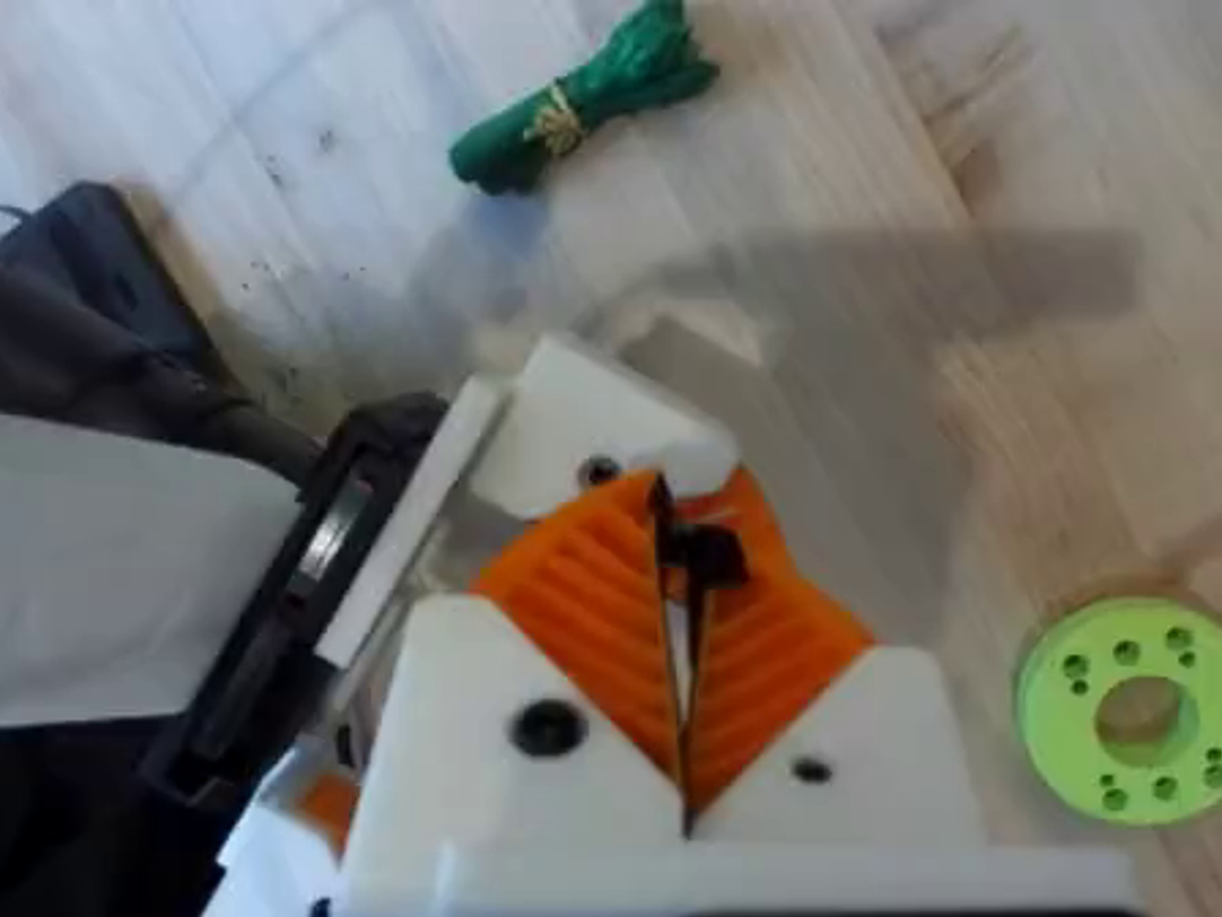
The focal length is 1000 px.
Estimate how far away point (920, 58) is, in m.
0.361
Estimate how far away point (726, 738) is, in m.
0.150
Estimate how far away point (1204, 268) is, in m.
0.363
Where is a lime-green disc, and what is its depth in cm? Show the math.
Pixel: (1141, 779)
Opposite edges: (1141, 599), (1141, 825)
Size in the image = 825 - 599 = 226 px
True size ≈ 9.0 cm
Distance = focal length · true size / size in the image = 1000 · 9.0 / 226 = 39.8 cm
